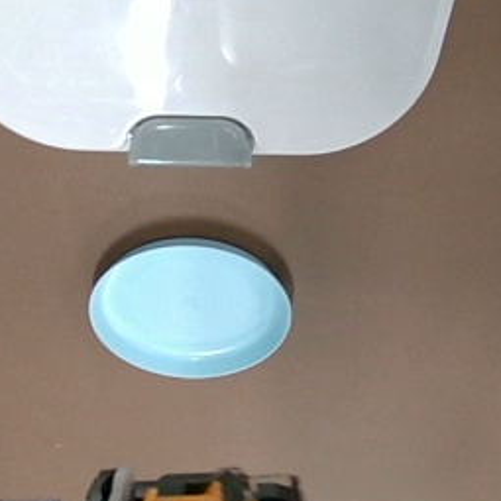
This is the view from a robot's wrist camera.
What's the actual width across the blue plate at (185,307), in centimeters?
18.3 centimeters

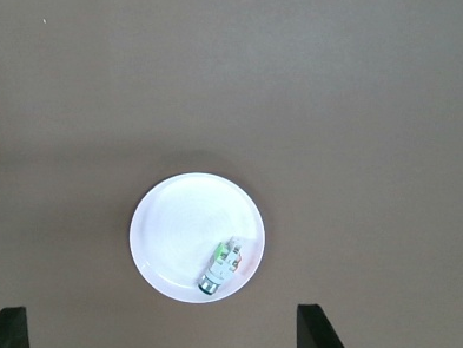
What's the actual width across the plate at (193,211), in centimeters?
18.4 centimeters

